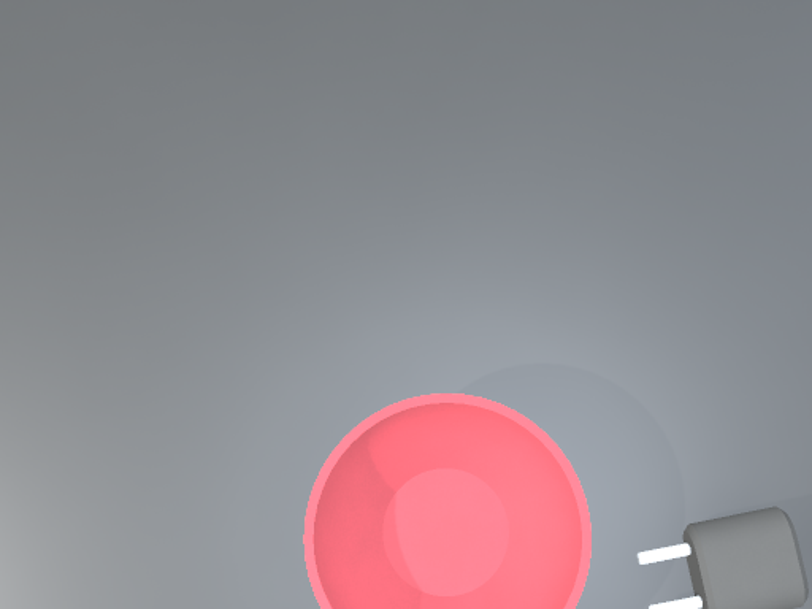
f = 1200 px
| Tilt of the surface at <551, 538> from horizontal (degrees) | 48 |
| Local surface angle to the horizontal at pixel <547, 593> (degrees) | 52 |
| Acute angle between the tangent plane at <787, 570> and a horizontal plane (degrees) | 0 |
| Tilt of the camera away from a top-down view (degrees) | 7 |
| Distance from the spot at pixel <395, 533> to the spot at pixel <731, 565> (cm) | 12.0 |
